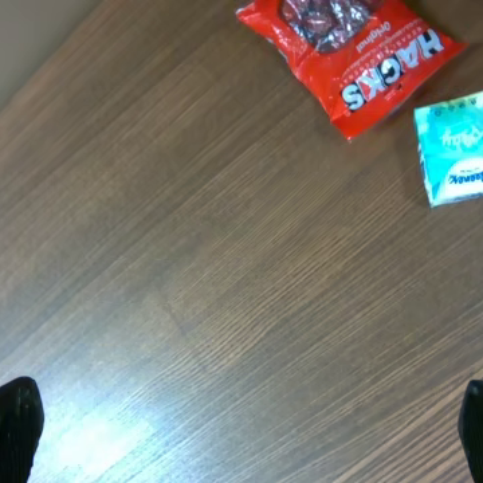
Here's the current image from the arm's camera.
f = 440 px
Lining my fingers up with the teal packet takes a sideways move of 15 cm right.
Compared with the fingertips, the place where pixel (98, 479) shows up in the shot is lower.
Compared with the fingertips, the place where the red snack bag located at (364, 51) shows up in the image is higher.
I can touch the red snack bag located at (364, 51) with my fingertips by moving 9 cm right, 6 cm up and 31 cm forward.
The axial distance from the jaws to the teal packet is 24 cm.
